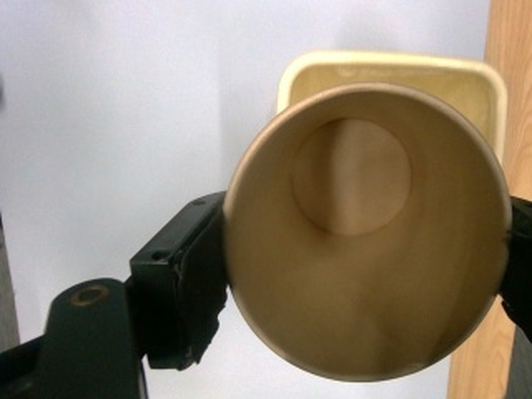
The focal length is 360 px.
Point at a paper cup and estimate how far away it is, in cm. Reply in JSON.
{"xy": [368, 233], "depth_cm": 16.9}
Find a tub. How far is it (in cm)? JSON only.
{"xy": [384, 73], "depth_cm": 25.2}
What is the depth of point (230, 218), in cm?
8.6
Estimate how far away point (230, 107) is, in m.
0.37
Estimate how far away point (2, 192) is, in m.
0.36
